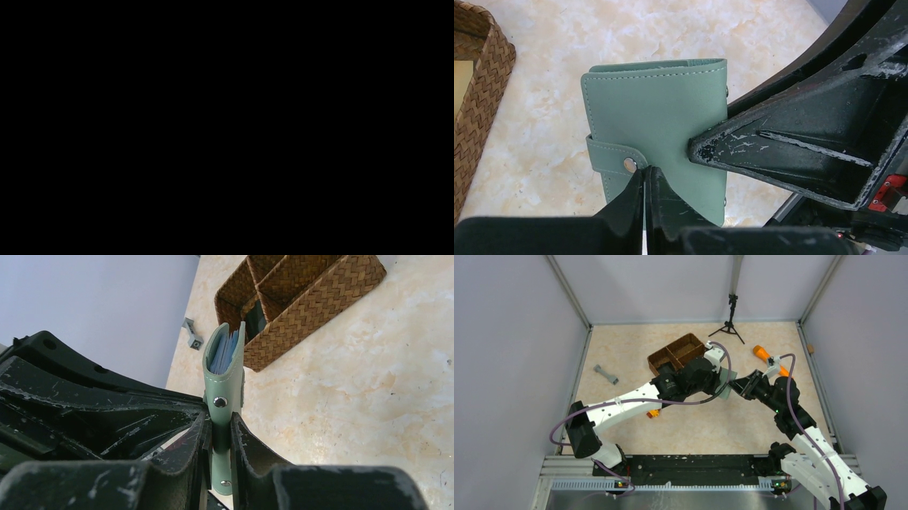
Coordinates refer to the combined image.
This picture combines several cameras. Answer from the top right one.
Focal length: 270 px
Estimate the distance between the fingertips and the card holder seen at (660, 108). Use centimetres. 3.7 cm
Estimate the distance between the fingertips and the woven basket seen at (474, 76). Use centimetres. 23.4 cm
